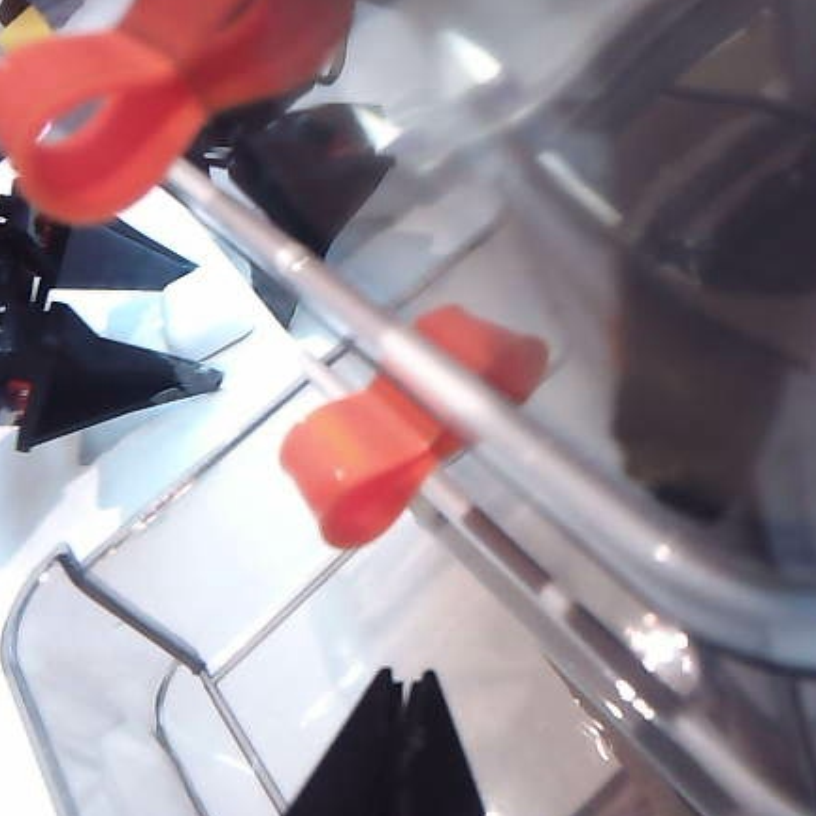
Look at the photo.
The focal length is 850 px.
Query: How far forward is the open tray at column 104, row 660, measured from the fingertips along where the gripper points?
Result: approximately 1.9 inches
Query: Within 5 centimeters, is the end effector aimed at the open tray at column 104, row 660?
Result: nope
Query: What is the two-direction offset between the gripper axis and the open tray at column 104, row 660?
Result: 2.6 inches left and 2.0 inches down
